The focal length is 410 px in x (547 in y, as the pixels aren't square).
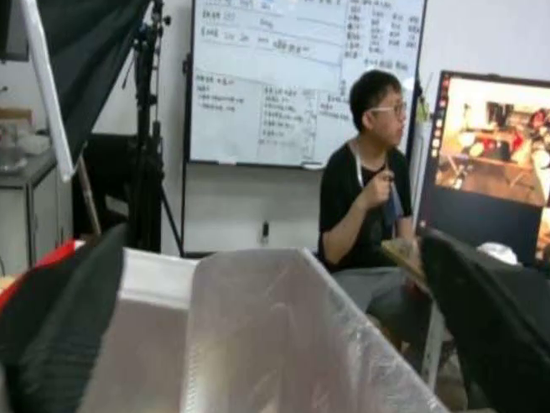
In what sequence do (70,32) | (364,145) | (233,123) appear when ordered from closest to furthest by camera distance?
(70,32), (364,145), (233,123)

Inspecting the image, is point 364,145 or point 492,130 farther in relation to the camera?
point 364,145

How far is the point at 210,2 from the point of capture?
2283 mm

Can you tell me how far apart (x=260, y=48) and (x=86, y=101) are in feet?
4.855

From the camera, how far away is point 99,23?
1.088 metres

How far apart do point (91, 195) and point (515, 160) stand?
6.980 ft

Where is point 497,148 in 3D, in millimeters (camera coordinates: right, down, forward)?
(572, -112, 1111)

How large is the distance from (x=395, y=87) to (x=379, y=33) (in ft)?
3.138

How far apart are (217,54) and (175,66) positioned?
0.260 m

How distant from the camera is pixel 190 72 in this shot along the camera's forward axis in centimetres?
230.2

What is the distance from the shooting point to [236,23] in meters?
2.347

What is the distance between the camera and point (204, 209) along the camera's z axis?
8.772ft

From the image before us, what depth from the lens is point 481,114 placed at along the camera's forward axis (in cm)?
112.0

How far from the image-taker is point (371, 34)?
8.657 ft

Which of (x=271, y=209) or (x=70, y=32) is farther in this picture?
(x=271, y=209)

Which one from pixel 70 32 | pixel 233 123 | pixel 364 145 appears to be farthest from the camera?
pixel 233 123

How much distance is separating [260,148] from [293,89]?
336 mm

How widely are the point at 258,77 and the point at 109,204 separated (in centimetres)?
107.3

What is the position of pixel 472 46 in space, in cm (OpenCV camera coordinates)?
(132.6, -80.9, 291.2)

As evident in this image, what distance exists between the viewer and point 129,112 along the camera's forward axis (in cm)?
248.1

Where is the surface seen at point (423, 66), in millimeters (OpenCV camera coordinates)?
(980, -695, 2832)

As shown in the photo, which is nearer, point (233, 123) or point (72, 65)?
point (72, 65)

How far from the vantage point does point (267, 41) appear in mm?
2424
